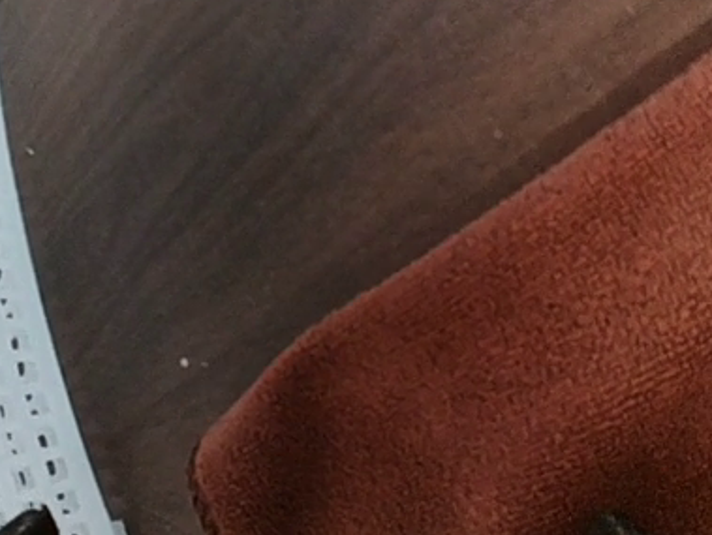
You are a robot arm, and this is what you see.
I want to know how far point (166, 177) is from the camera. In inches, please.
Point (166, 177) sits about 6.3 in away.
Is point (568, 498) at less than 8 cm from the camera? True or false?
False
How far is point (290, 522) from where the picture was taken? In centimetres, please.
12.4 cm from the camera.
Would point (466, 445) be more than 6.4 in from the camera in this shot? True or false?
False
